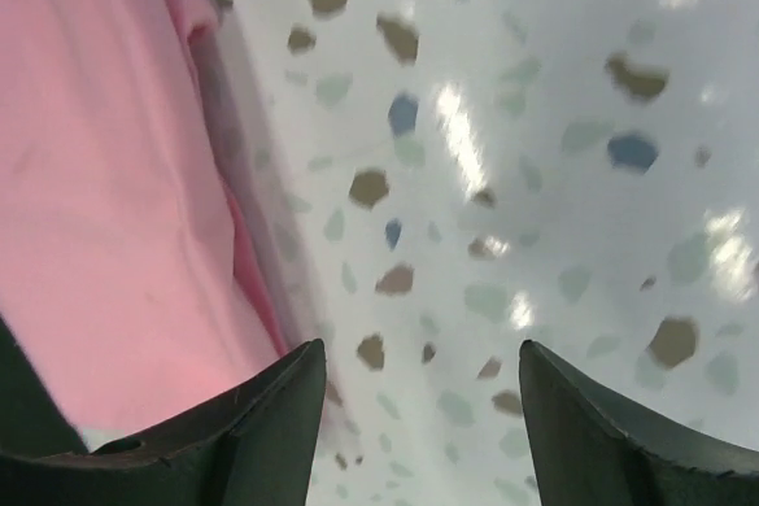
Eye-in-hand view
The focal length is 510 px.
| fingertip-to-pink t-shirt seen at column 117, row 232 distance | 16.3 cm |
